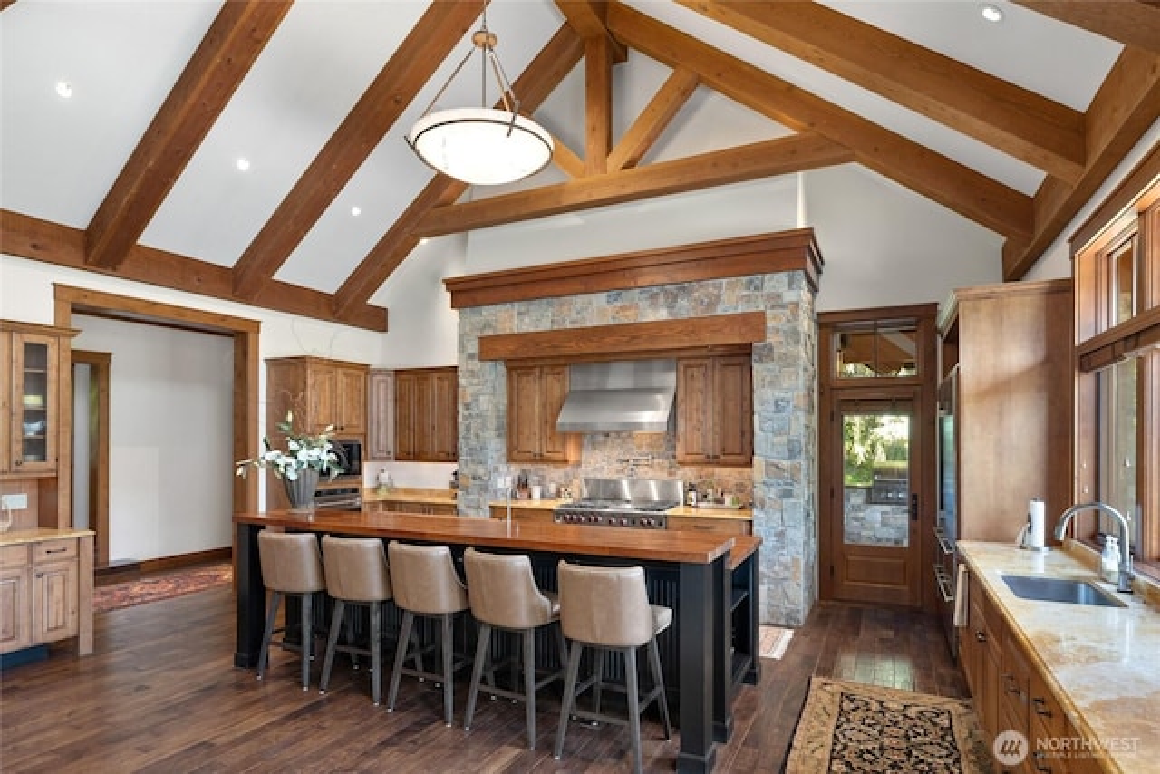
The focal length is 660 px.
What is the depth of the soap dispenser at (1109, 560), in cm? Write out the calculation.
Endpoints: (1114, 535), (1108, 582)
Real size ~ 21.6 cm
Apparent size = sqrt((1114 - 1108)**2 + (582 - 535)**2) = 47 px
Distance = focal length * real size / apparent size = 660 * 21.6 / 47 = 303.3 cm
